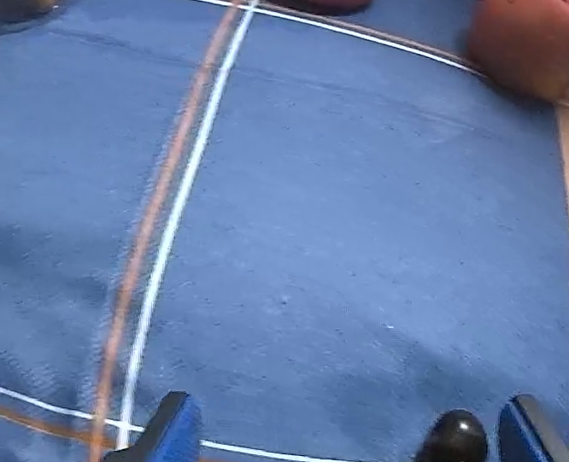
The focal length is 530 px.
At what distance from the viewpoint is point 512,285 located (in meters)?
0.226

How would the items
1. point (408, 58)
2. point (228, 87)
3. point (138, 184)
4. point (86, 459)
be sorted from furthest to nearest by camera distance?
point (408, 58), point (228, 87), point (138, 184), point (86, 459)

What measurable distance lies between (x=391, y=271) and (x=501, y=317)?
2.16 inches

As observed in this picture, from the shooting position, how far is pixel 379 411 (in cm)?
19.1

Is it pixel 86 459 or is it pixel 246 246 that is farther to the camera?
pixel 246 246

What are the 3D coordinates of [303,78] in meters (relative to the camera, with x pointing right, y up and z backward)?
(0.009, 0.078, -0.262)

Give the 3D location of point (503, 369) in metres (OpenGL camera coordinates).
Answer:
(0.093, -0.059, -0.205)

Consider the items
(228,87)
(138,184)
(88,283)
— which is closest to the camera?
(88,283)

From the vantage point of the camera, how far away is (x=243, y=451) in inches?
6.97

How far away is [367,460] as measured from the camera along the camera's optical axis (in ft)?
0.597

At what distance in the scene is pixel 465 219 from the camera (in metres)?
0.238

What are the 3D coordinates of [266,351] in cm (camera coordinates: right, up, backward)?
(-0.7, -4.6, -19.6)

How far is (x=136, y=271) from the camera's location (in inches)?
7.96

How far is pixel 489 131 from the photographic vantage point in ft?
0.883

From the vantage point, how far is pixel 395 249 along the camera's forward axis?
225 mm

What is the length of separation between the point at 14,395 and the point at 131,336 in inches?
2.04

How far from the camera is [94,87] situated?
0.788 feet

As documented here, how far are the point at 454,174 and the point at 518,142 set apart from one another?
5.5 cm

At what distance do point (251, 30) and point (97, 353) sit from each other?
0.607ft

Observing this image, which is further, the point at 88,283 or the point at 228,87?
the point at 228,87

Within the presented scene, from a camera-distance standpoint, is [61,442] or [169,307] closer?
[61,442]

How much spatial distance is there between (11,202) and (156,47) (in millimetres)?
110

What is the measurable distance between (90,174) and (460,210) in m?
0.171
